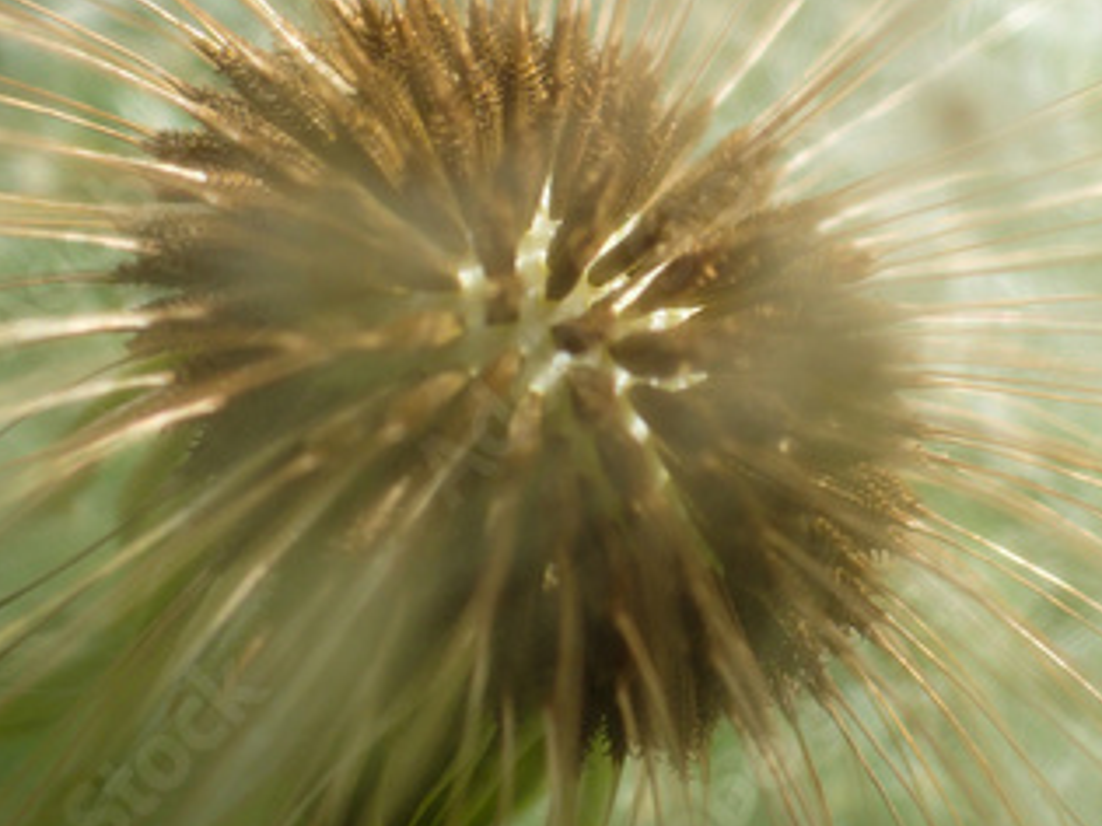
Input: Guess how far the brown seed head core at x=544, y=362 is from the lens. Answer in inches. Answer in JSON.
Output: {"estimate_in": 1.7}
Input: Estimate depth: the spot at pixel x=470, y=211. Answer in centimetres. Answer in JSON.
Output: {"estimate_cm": 4.2}
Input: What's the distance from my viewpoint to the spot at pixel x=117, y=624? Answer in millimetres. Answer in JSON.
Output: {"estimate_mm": 42}
